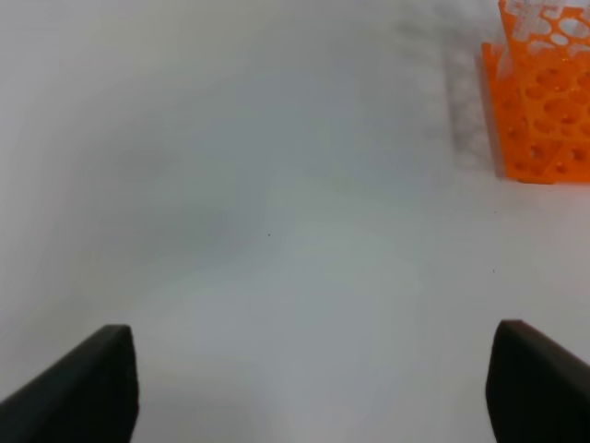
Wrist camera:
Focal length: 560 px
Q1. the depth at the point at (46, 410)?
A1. roughly 8.6 cm

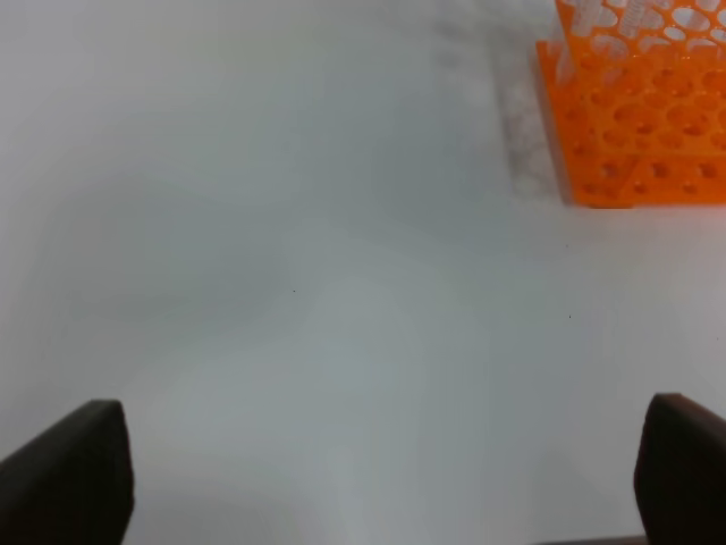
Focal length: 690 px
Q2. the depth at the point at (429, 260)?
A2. roughly 45.2 cm

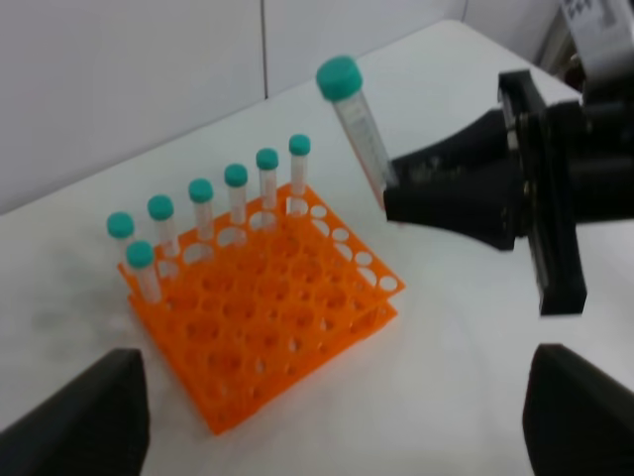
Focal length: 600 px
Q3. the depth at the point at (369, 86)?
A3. roughly 77.7 cm

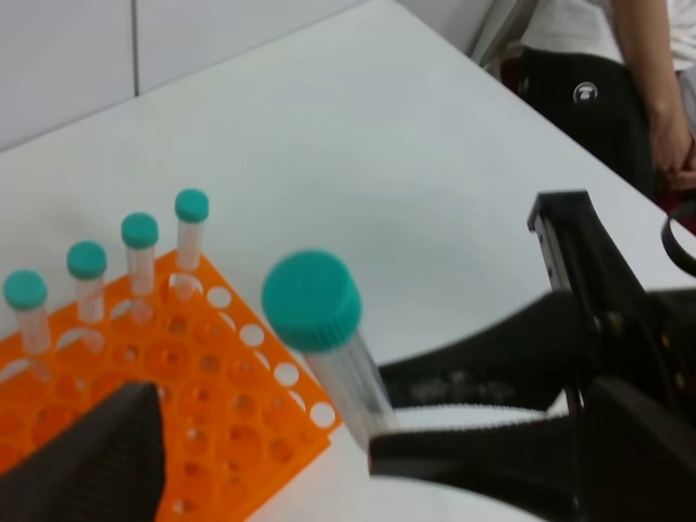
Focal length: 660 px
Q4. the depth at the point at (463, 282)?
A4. roughly 53.9 cm

